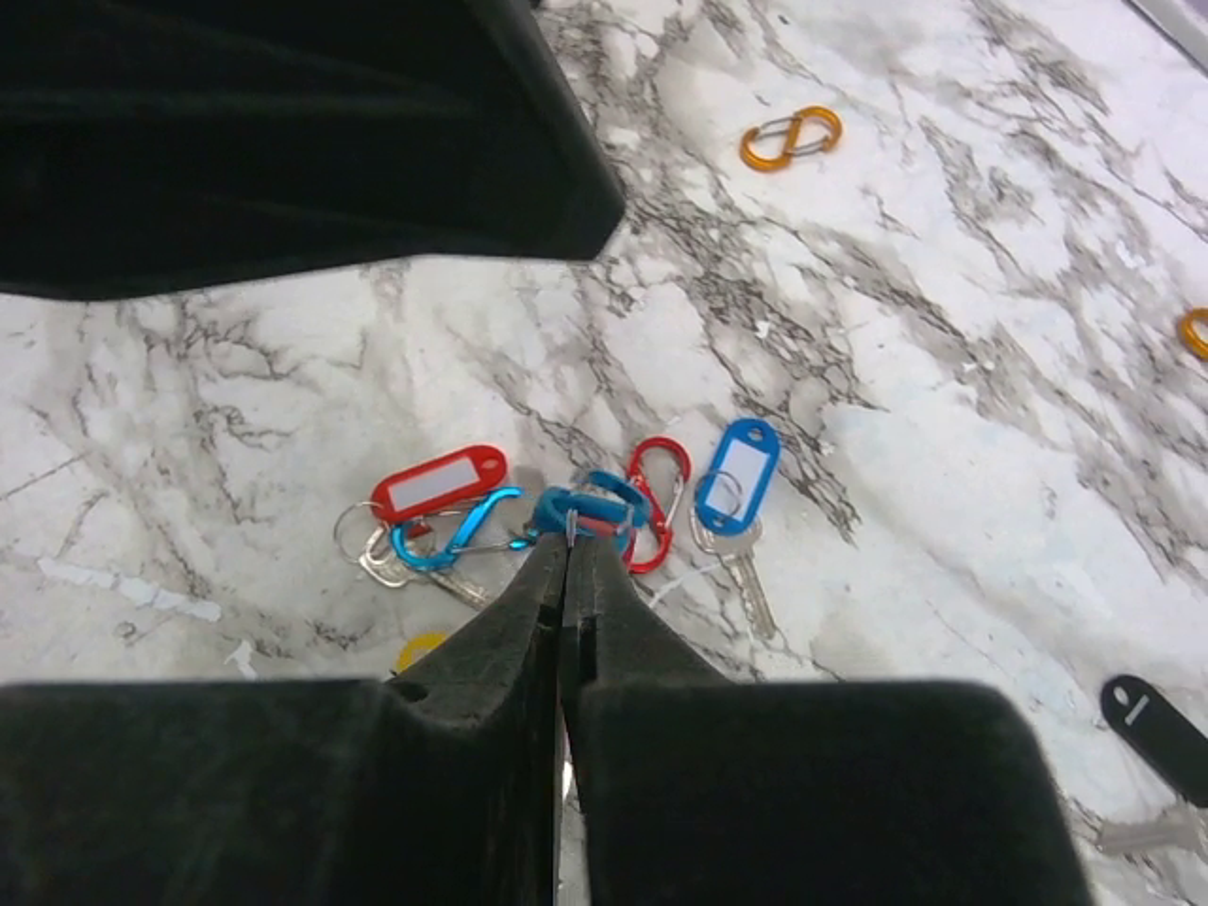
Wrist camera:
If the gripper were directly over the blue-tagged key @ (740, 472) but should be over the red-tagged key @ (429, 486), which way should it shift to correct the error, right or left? left
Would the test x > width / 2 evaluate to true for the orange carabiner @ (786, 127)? yes
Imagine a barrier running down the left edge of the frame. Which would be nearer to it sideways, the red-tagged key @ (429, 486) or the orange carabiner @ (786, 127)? the red-tagged key
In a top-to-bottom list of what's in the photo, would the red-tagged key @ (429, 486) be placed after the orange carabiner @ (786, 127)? yes
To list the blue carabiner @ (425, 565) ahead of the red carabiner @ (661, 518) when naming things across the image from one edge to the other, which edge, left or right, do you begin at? left
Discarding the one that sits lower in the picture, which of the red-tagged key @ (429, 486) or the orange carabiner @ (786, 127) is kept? the orange carabiner
